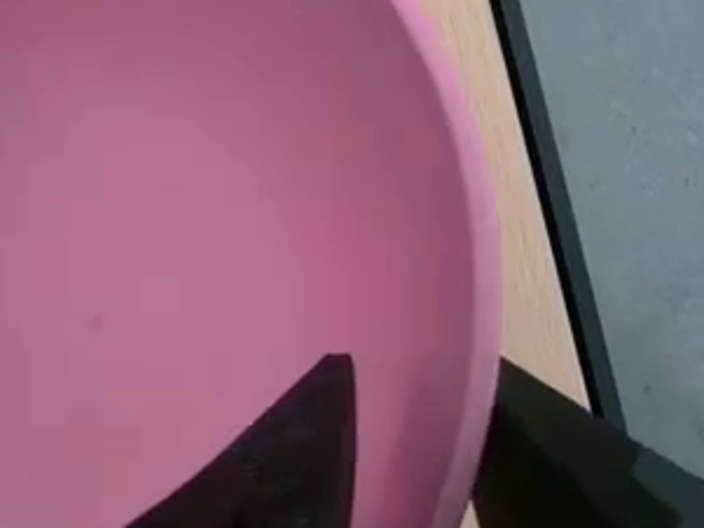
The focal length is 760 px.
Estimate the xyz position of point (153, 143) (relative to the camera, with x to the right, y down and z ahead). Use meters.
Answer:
(-0.039, -0.023, 0.146)

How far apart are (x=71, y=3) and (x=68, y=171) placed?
0.107 ft

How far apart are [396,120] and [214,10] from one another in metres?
0.042

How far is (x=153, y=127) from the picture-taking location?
0.475 feet

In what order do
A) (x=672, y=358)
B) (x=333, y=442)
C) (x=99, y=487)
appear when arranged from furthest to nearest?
(x=672, y=358)
(x=99, y=487)
(x=333, y=442)

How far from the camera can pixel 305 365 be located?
14.0 cm

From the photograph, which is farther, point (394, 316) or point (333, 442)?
point (394, 316)

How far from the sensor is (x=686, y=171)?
3.887 ft

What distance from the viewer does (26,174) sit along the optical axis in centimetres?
14.7

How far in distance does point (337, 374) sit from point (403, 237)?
0.028 metres

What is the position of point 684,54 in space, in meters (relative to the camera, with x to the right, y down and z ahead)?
(0.527, -0.334, 1.209)

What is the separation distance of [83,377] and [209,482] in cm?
8.9

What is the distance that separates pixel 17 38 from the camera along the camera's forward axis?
0.136 metres

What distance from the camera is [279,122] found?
13.3 centimetres

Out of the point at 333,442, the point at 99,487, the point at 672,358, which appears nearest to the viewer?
the point at 333,442

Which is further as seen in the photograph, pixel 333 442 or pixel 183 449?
pixel 183 449

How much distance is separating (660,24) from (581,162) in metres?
0.274

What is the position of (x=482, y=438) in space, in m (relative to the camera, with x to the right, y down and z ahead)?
(0.015, 0.020, 0.088)

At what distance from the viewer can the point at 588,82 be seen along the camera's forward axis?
1168 mm

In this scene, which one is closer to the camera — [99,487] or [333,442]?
[333,442]

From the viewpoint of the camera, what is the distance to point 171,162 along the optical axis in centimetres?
14.5

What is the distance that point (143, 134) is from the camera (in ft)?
0.477

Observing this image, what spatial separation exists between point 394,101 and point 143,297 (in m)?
0.069
